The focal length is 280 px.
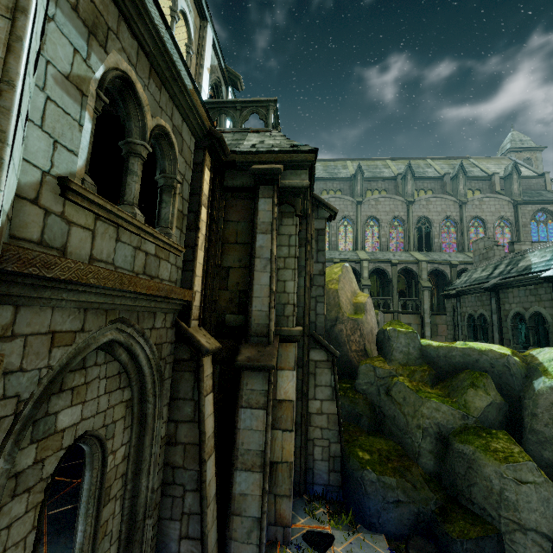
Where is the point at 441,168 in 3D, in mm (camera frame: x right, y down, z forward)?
(23682, -15602, 39781)

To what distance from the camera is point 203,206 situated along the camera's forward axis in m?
5.71

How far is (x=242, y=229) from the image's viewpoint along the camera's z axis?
22.1 feet

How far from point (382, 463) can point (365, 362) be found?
3.18 m

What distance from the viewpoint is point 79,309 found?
2.88m

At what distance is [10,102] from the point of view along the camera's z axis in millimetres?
1807

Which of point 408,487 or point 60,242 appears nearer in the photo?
point 60,242

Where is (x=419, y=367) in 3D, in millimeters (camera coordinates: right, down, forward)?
(4356, 2777, 8422)

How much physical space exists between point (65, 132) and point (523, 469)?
9026 millimetres

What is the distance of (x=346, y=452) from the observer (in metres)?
7.08

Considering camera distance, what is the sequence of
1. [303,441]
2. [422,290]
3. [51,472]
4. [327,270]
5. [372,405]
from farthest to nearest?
[422,290] → [327,270] → [372,405] → [303,441] → [51,472]

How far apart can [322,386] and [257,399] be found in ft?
9.16

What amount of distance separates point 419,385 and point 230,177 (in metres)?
7.70

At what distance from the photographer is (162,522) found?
4.60 meters

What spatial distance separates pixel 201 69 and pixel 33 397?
31.4 feet

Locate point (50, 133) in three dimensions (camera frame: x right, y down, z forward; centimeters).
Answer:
(-204, -129, 250)

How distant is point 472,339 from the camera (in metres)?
17.2

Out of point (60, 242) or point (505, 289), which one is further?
point (505, 289)

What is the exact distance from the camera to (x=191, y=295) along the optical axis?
5.16 m

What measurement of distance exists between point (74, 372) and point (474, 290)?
772 inches

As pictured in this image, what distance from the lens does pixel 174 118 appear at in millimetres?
4836

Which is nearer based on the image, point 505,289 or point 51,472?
point 51,472

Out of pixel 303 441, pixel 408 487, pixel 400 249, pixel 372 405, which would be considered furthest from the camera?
pixel 400 249
